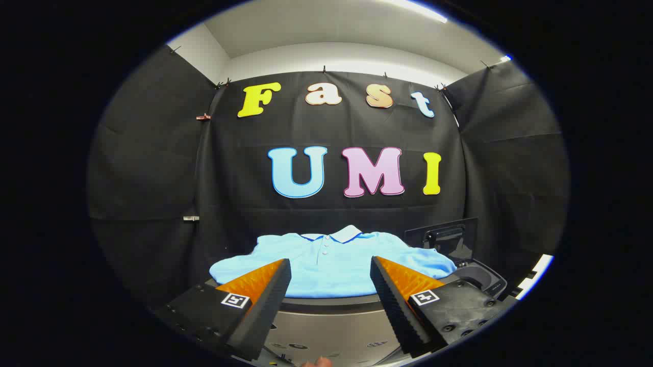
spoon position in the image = can't see any spoon
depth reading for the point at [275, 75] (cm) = 103.7
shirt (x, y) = [331, 265]
